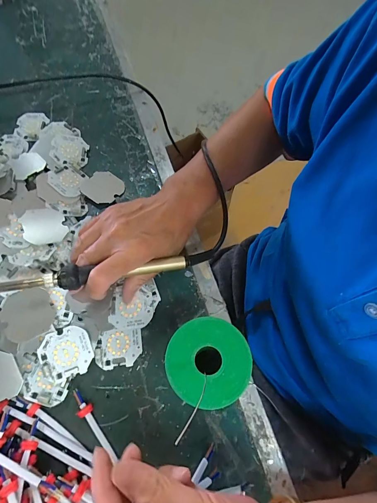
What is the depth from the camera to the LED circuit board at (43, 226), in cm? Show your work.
Edges: (22, 227), (68, 228)
Real span across the line of sight ~ 5.2 cm
Apparent span = sqrt((68 - 22)**2 + (228 - 227)**2) = 46 px
Focal length ~ 290 px
Depth = focal length * real span / apparent span = 290 * 5.2 / 46 = 32.8 cm
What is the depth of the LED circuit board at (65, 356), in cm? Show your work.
Edges: (39, 361), (91, 344)
Real span across the line of sight ~ 5.4 cm
Apparent span = sqrt((91 - 39)**2 + (361 - 344)**2) = 55 px
Depth = focal length * real span / apparent span = 290 * 5.4 / 55 = 28.5 cm
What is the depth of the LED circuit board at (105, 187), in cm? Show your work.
Edges: (80, 187), (124, 187)
Real span across the line of sight ~ 5.7 cm
Apparent span = 124 - 80 = 44 px
Depth = focal length * real span / apparent span = 290 * 5.7 / 44 = 37.6 cm
